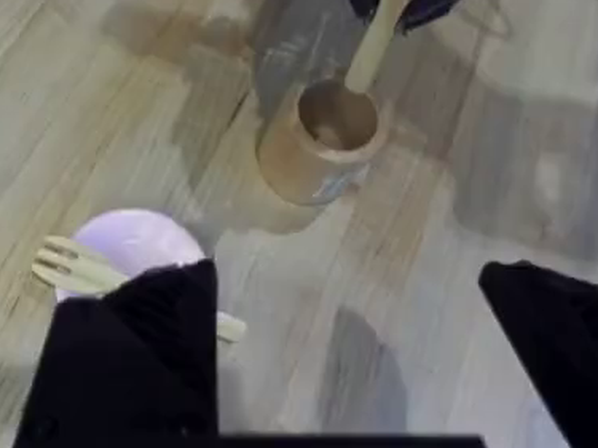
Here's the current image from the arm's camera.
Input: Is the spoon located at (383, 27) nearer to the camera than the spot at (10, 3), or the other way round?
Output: The spoon located at (383, 27) is in front.
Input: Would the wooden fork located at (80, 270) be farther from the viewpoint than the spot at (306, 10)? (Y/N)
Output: N
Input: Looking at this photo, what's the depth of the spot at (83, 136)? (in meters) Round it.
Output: Maybe 0.32m.
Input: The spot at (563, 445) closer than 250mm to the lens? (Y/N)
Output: N
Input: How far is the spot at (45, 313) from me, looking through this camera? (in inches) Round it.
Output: Roughly 11in.
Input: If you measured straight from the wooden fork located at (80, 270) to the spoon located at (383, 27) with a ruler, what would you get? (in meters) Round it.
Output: About 0.18m.
